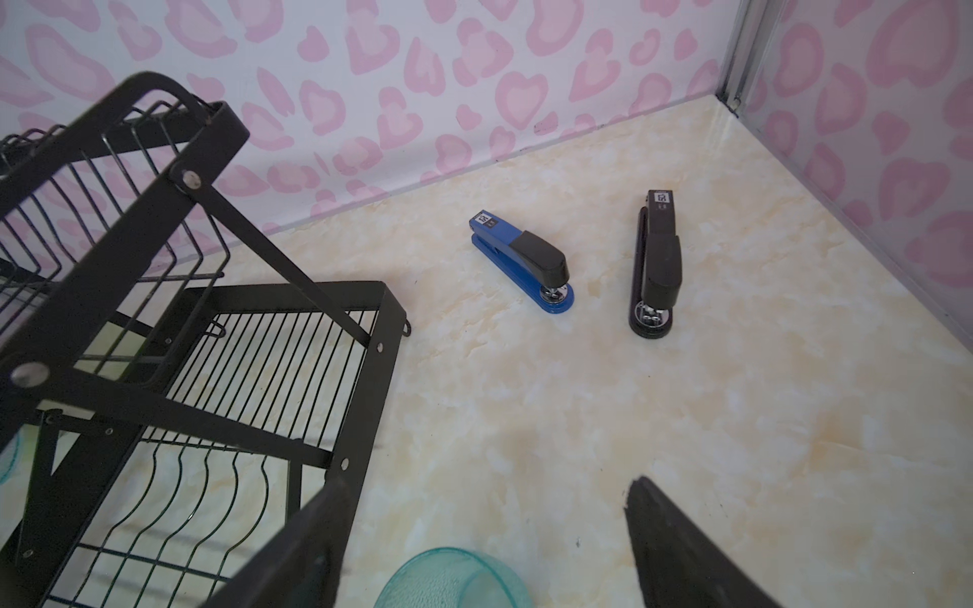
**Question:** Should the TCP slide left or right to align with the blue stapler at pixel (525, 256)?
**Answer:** Looks like right.

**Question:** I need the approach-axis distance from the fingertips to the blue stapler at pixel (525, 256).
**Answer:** 0.254 m forward.

